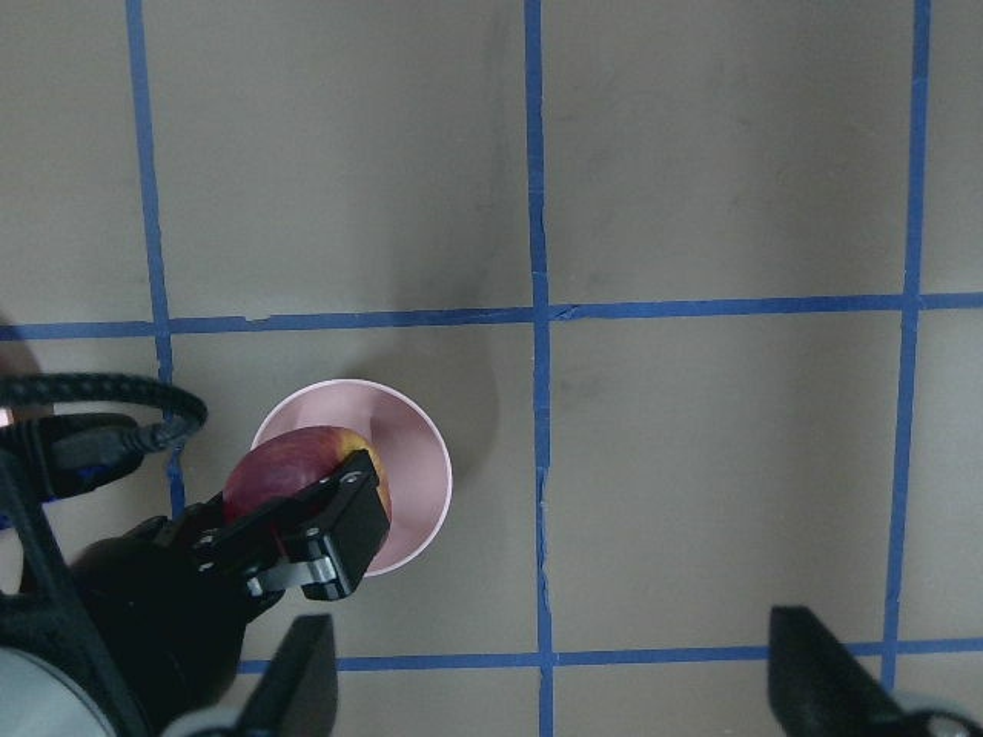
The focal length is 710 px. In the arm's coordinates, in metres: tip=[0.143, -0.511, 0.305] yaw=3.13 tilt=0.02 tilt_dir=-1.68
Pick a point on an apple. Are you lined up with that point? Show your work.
Apple: pixel (281, 467)
Going straight down, the gripper lands at: (516, 421)
Offset right in the image ≈ -0.109 m
Offset up in the image ≈ 0.003 m
Image right, in the arm's axes = (cos(yaw), sin(yaw)) = (cos(3.13), sin(3.13)) = (-1.000, 0.012)
Image up, in the arm's axes = (-sin(yaw), cos(yaw)) = (-0.012, -1.000)
Move = offset right × image right + offset up × image up = -0.109 × (-1.000, 0.012) + 0.003 × (-0.012, -1.000) = (0.109, -0.004) m
New position = tip + move = (0.143, -0.511) + (0.109, -0.004) = (0.252, -0.515) m
Length of the move = √(0.109² + (-0.004)²) = 0.109 m
Lined up (within 0.02 m)? 0.109 ≥ 0.02, so no
